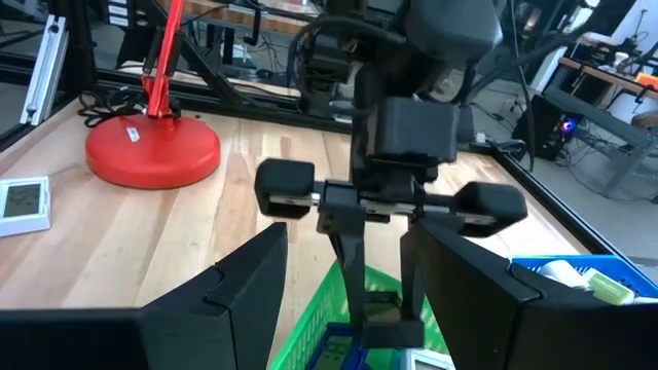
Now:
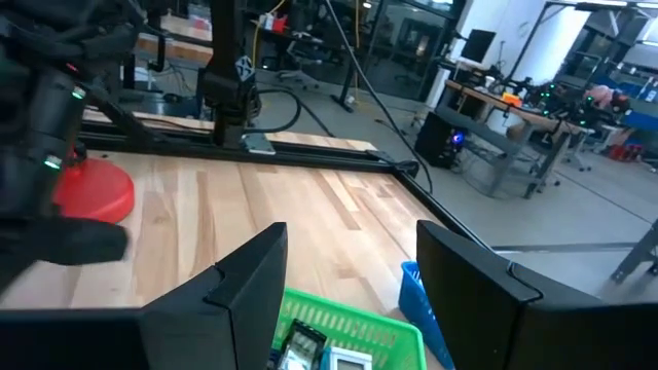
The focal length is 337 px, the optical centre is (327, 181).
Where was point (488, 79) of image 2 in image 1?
[619, 56]
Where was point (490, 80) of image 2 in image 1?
[622, 57]
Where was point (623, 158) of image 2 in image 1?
out of view
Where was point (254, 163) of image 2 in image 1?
[339, 133]
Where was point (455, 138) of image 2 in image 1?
[566, 125]
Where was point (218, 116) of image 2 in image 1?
[305, 81]
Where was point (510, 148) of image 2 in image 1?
[640, 140]
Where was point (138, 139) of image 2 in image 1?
[228, 101]
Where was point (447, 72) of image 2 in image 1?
[563, 49]
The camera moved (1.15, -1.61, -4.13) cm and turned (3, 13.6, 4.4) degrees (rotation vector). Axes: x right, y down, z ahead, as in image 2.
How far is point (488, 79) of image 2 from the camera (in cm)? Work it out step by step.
Same point in image 1: (619, 56)
Lens distortion: small
With the camera's turn undone = (619, 56) rotated by (-3, -13.6, -4.4) degrees = (490, 77)
Parallax in x = 490 - 488 = 2 px, too small to triangulate
Depth ~ 360.4 cm
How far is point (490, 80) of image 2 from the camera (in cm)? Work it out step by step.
Same point in image 1: (622, 57)
Lens distortion: small
With the camera's turn undone = (622, 57) rotated by (-3, -13.6, -4.4) degrees = (492, 77)
Parallax in y = 77 - 80 = -3 px, too small to triangulate
Depth ~ 359.3 cm
